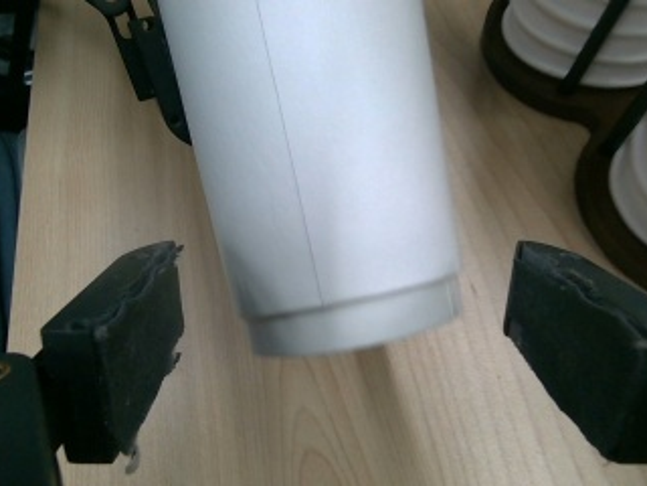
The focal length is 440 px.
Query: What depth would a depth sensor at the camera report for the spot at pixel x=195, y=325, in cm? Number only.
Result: 19.0
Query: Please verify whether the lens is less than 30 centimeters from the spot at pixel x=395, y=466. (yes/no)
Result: Yes.
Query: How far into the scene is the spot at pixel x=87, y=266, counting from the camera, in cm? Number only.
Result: 20.7
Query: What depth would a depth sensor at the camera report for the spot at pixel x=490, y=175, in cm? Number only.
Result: 21.1
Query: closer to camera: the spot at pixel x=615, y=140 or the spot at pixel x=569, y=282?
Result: spot at pixel x=569, y=282
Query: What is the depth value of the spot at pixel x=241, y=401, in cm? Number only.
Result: 17.5
